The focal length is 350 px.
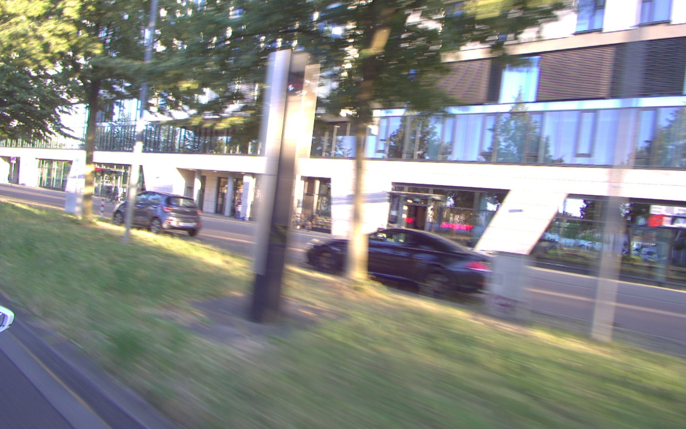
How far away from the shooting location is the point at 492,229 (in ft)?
56.7

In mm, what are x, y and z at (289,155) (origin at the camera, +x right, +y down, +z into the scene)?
(-630, -756, 4047)

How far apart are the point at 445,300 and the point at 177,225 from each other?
9779 millimetres

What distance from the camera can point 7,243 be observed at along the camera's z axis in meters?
6.29

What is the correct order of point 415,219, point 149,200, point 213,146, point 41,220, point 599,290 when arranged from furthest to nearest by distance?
point 213,146
point 415,219
point 149,200
point 41,220
point 599,290

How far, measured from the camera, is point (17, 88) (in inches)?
568

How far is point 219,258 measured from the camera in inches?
308

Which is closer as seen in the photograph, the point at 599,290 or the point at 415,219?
the point at 599,290

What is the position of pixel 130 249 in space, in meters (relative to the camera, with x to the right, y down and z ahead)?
(-4.49, 0.52, 7.40)

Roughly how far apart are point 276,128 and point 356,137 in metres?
2.52

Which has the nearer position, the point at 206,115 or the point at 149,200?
the point at 206,115

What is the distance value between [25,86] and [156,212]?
10115 millimetres

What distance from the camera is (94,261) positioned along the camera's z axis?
19.0 ft

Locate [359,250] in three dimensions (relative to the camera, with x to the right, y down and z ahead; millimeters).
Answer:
(263, 455, 6250)

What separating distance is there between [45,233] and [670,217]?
21083 millimetres

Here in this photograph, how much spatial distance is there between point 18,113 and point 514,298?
64.5ft

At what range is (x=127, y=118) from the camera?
34.9m

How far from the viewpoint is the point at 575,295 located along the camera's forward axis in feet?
33.9

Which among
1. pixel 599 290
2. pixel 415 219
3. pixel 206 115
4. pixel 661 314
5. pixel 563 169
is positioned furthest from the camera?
pixel 415 219

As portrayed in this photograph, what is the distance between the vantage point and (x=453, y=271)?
7199mm

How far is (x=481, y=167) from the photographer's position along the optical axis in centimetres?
1766

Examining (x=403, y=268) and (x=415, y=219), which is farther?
(x=415, y=219)

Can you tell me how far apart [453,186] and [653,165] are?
26.4ft
